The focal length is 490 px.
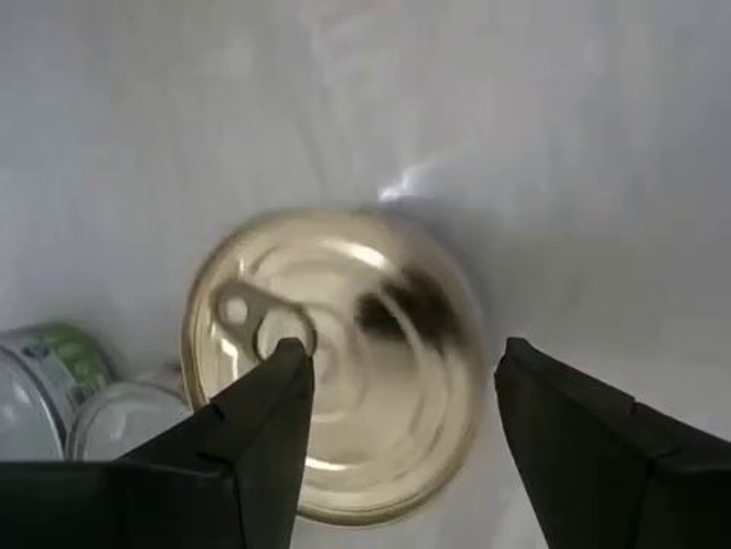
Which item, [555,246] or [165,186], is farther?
[165,186]

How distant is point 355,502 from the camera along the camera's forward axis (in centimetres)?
15.3

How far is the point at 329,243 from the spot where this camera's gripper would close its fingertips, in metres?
0.047

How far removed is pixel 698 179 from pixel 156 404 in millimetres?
187

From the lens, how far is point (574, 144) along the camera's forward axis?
139 millimetres

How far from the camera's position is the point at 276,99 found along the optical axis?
6.69 inches

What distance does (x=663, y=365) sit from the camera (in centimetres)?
14.0

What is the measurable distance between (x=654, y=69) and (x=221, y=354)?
0.149 metres

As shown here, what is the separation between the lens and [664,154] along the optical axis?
13.2 centimetres

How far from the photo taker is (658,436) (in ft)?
0.207

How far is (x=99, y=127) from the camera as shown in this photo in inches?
7.87

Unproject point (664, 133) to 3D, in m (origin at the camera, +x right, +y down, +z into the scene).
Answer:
(0.079, -0.037, 0.131)

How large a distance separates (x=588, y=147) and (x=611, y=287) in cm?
4.0

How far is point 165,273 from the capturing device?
7.87 inches

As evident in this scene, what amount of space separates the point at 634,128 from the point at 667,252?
0.035 meters

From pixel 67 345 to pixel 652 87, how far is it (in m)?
0.235

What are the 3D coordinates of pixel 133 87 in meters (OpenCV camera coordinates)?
(-0.091, -0.073, 0.190)

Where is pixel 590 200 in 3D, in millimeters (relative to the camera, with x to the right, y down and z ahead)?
(64, -21, 140)

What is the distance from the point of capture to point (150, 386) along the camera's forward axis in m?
0.185

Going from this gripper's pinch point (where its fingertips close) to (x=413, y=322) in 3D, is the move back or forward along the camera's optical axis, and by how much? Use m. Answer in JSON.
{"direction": "forward", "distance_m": 0.033}

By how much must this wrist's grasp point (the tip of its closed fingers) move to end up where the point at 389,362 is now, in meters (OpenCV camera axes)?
(-0.001, 0.006, 0.037)

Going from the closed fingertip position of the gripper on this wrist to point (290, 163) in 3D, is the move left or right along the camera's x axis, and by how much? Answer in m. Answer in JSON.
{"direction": "left", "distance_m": 0.035}

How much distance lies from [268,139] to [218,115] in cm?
2.3

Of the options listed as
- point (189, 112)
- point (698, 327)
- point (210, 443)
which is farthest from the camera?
point (189, 112)

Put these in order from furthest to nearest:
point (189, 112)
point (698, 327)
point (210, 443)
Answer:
point (189, 112) > point (698, 327) > point (210, 443)

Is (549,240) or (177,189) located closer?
(549,240)

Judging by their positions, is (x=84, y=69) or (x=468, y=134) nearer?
(x=468, y=134)
